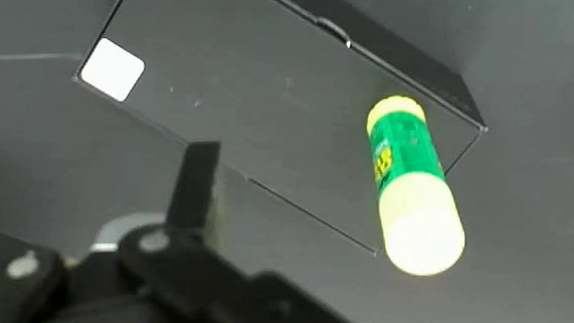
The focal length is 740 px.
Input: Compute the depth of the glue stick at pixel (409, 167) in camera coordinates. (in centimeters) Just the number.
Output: 31
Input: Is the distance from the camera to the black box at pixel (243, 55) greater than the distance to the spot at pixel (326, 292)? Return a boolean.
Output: False
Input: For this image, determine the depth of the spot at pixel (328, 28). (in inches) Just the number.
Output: 15
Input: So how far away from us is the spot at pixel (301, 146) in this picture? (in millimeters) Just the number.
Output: 399
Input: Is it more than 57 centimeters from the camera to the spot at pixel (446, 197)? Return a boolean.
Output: False
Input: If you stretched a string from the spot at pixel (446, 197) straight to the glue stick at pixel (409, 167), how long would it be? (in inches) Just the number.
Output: 1
